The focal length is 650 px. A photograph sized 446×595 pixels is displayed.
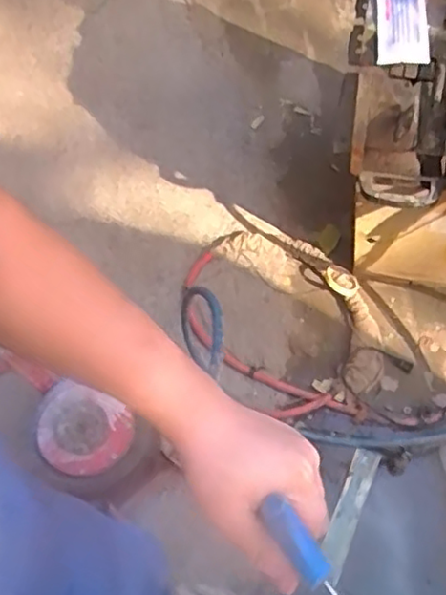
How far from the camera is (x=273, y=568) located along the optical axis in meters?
0.417

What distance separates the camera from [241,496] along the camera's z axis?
437 mm

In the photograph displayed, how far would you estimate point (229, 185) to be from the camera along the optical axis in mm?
1743

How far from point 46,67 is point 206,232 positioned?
0.745 m

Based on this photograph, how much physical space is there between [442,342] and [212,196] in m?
0.695

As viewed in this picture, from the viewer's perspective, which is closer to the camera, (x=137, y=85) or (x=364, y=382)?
(x=364, y=382)

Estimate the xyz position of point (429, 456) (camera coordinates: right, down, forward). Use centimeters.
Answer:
(45.1, 34.7, 137.2)

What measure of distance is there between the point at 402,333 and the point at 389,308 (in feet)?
0.245

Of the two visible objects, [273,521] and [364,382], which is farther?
[364,382]

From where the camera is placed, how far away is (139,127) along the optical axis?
1836mm

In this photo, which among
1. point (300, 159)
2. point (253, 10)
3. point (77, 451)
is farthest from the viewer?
point (253, 10)

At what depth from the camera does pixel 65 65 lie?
6.445 feet

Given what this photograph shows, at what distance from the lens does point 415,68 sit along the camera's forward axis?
0.960 metres

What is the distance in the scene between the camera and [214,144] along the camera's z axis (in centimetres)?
180.2

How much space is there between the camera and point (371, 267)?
4.975 ft

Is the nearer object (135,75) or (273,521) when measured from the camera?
(273,521)

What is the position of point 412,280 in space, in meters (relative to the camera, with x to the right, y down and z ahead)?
(0.462, -0.042, 1.547)

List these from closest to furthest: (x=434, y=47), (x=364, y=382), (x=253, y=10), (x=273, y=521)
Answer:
(x=273, y=521) < (x=434, y=47) < (x=364, y=382) < (x=253, y=10)

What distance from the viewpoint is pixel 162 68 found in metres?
1.909

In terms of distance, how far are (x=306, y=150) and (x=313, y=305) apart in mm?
448

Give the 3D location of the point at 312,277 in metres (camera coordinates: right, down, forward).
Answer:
(0.225, -0.050, 1.607)

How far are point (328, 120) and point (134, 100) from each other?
0.544 m

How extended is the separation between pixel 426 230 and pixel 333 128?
541 mm
